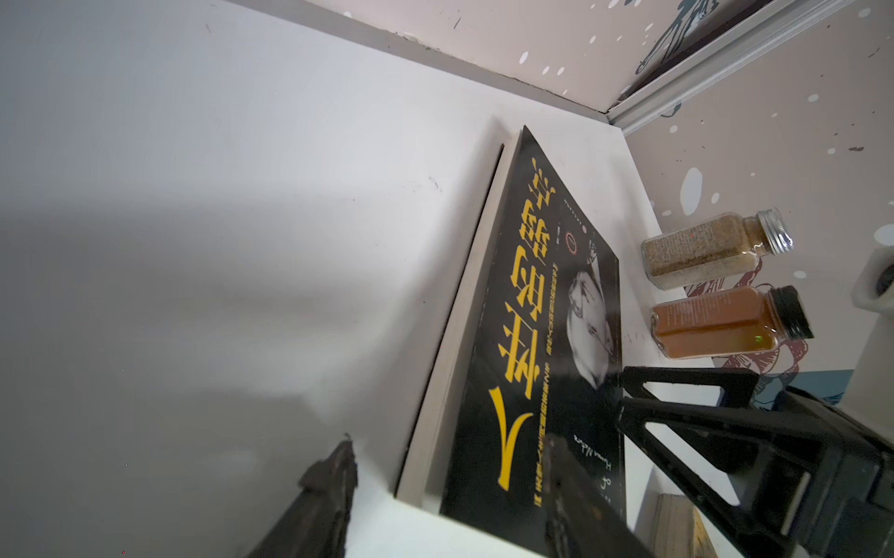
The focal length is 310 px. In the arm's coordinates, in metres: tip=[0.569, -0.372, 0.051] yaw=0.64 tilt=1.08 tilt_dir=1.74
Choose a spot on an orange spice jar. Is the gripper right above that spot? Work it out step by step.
Orange spice jar: at (737, 320)
Going straight down, the gripper lands at: (418, 449)
Gap right in the picture ≈ 0.291 m
Gap up in the picture ≈ 0.085 m
Picture right, in the arm's axes = (cos(yaw), sin(yaw)) = (cos(0.64), sin(0.64)) = (0.802, 0.597)
Picture up, in the arm's axes = (-sin(yaw), cos(yaw)) = (-0.597, 0.802)
Move = gap right × picture right + gap up × picture up = 0.291 × (0.802, 0.597) + 0.085 × (-0.597, 0.802) = (0.183, 0.242) m
Target = tip + move = (0.569, -0.372) + (0.183, 0.242) = (0.752, -0.130) m
Distance to move = √(0.183² + 0.242²) = 0.303 m
Lined up (within 0.02 m)? 0.303 ≥ 0.02, so no
